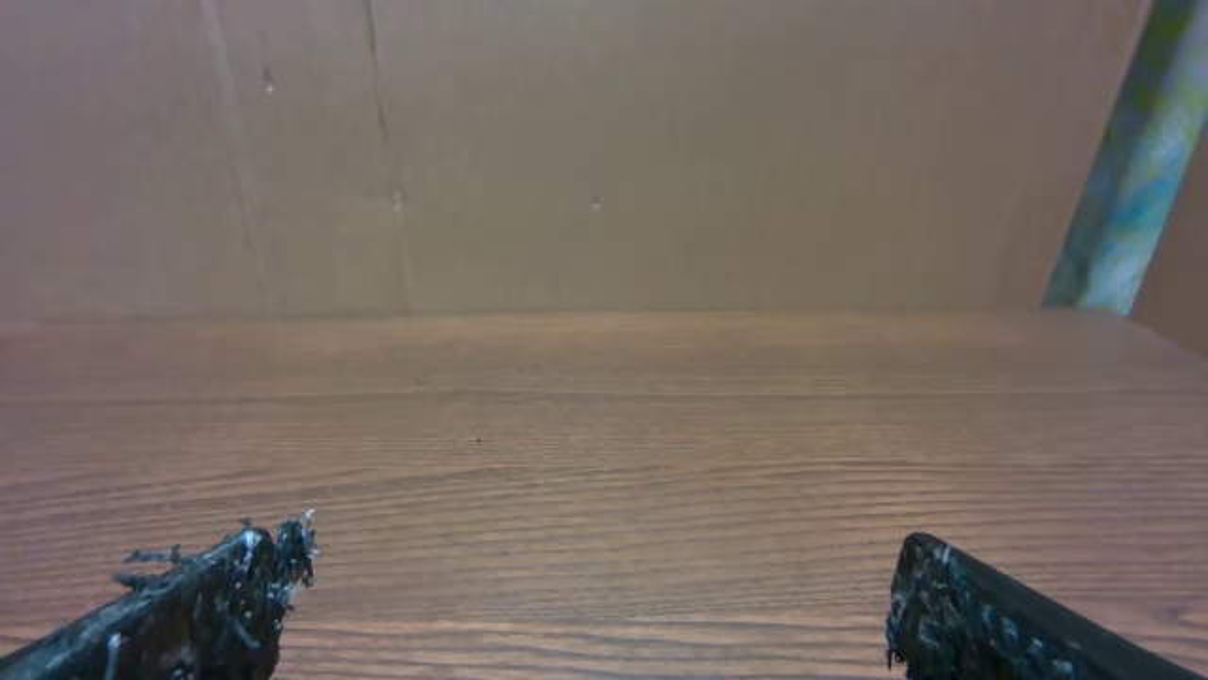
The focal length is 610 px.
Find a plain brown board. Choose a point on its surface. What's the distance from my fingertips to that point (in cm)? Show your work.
Where the fingertips would meet: at (597, 562), depth ≈ 9.5 cm
Plain brown board: at (672, 153), depth ≈ 57.8 cm
Ahead = object depth - fingertip depth = 57.8 - 9.5 = 48.3 cm
Right of the fingertips ≈ 7.0 cm
Down from the fingertips ≈ -20.7 cm
Total distance = √(ahead² + right² + down²) = √(48.3² + 7.0² + (-20.7)²) = 53.0 cm
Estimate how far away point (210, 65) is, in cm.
53.7
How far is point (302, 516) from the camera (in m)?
0.367
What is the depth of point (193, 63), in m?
0.536
